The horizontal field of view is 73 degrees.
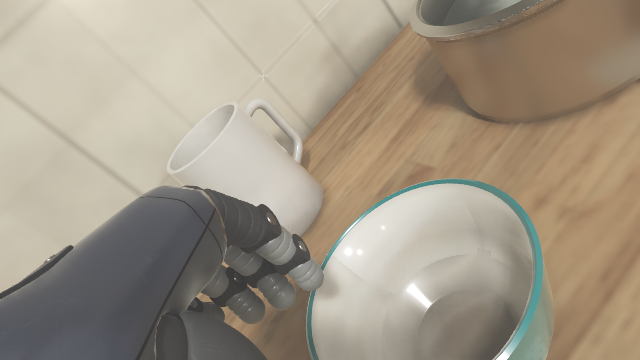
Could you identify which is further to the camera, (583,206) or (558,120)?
(558,120)

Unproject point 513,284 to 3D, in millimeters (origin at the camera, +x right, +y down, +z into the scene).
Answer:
(108, 59, 242)

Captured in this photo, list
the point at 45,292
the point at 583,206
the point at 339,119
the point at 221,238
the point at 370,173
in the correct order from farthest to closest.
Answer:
the point at 339,119
the point at 370,173
the point at 583,206
the point at 221,238
the point at 45,292

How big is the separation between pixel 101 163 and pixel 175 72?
129mm

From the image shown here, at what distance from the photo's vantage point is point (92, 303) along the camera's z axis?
0.080 m

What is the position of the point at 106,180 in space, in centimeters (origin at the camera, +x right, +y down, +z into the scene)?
(-23.7, 0.1, 47.9)

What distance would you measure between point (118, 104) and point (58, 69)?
6.3 centimetres

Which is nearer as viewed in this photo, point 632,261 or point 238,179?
point 632,261

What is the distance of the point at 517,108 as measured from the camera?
1.081 ft

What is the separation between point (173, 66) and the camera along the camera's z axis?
484 mm

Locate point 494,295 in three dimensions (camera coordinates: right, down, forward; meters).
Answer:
(0.103, 0.068, 0.255)

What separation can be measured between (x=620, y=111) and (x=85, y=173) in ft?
1.611

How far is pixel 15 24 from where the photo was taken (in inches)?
16.18

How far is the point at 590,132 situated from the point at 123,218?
0.993ft

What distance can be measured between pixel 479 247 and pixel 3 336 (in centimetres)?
24.3

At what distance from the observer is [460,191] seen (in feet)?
0.796

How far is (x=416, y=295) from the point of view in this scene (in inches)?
11.06

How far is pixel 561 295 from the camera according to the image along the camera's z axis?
0.781ft

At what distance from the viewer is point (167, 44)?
476mm

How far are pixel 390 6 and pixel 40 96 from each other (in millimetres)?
440

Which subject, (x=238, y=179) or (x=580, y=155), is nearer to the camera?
(x=580, y=155)

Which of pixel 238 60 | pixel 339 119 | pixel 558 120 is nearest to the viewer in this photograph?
pixel 558 120

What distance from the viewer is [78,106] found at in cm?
45.0
